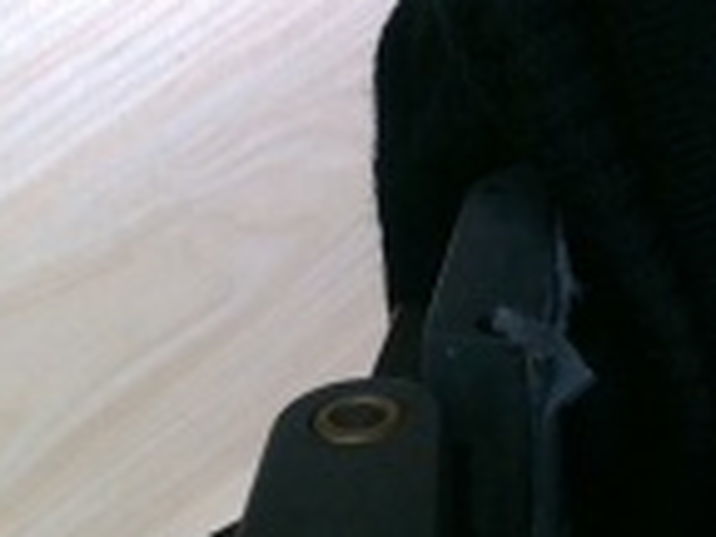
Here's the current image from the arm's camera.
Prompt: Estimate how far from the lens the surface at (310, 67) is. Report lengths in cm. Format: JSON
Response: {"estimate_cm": 31}

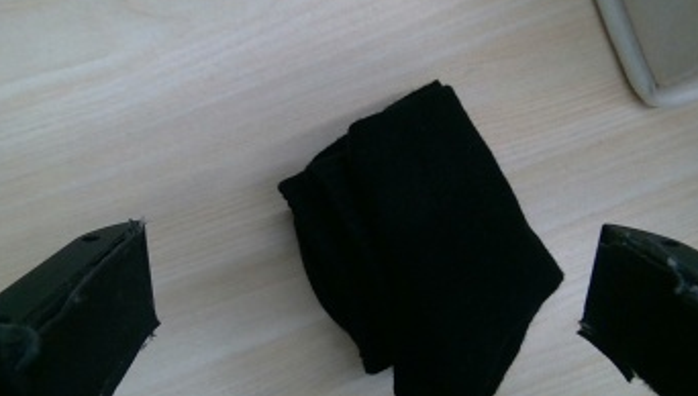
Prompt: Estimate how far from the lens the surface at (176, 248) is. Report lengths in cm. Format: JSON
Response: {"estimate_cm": 16}

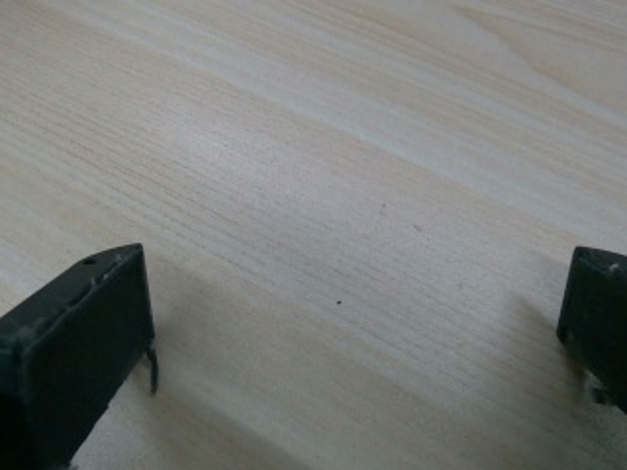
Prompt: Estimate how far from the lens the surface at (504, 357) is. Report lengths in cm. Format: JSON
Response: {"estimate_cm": 10}

